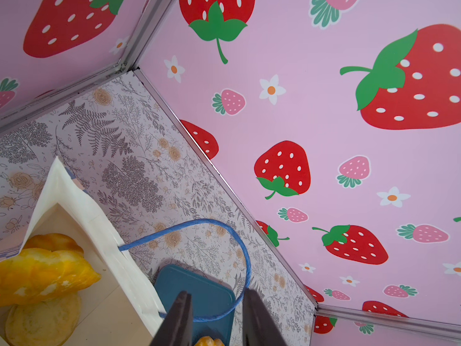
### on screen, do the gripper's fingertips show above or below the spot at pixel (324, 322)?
above

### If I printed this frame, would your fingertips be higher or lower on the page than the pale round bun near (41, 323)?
higher

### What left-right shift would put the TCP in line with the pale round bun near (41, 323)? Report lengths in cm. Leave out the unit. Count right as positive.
-25.5

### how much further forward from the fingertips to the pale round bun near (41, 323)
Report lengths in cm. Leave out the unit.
11.6

